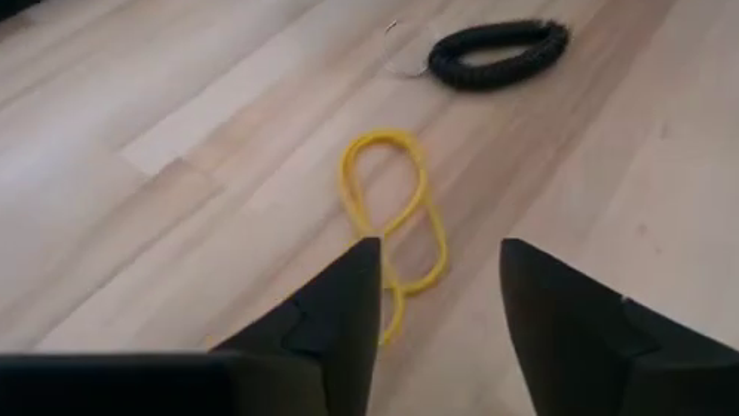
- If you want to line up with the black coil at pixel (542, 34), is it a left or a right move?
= right
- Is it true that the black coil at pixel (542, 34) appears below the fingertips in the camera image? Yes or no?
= no
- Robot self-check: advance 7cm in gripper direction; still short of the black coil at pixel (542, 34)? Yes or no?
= yes
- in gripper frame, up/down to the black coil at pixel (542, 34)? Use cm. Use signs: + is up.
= 4.3
